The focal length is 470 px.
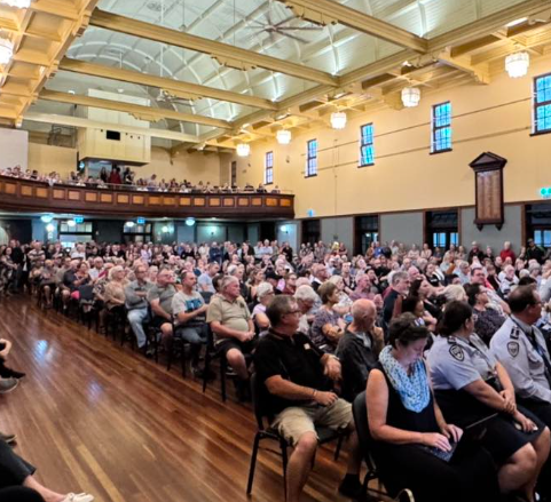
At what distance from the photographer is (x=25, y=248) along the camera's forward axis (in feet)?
53.1

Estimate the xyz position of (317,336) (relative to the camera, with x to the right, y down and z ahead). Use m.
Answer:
(0.41, 0.78, 4.34)

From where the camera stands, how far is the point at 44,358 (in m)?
6.41

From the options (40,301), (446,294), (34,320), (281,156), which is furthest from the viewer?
(281,156)

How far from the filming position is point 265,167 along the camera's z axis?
20958mm

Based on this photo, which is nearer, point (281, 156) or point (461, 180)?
point (461, 180)

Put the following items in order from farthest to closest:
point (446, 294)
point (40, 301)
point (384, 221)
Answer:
point (384, 221), point (40, 301), point (446, 294)

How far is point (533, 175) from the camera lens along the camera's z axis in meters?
10.8

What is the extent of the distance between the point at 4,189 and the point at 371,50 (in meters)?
11.5

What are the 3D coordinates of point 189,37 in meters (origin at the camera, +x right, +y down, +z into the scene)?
(-1.95, -5.02, 11.24)

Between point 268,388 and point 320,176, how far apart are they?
51.1ft

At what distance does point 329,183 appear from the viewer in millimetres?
17257

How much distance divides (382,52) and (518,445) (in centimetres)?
1236

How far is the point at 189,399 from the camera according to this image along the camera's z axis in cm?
456

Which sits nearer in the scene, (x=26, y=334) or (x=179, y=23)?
(x=26, y=334)

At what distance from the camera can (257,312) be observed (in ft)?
15.6

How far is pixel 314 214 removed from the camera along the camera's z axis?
18012 millimetres

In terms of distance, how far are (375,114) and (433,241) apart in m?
4.82

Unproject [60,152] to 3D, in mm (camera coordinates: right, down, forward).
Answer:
(-9637, -4540, 22943)

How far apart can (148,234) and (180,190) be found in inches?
151

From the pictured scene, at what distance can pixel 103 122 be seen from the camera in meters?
21.8

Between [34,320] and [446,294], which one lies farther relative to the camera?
[34,320]

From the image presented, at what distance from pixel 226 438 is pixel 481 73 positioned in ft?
37.8
